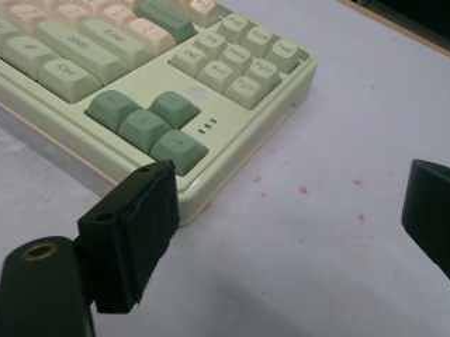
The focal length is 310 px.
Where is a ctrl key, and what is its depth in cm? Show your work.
Position in the image: (65, 79)
Edge pixels: (59, 95), (78, 66)
Apparent span = √((78 − 59)² + (95 − 66)²) = 35 px
True span ≈ 1.6 cm
Depth = focal length × true span ÷ apparent span = 310 × 1.6 ÷ 35 = 14.2 cm
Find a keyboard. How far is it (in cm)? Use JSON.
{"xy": [148, 80], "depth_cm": 16.4}
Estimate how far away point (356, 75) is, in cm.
28.7
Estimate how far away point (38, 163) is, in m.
0.142
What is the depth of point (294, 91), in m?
0.199
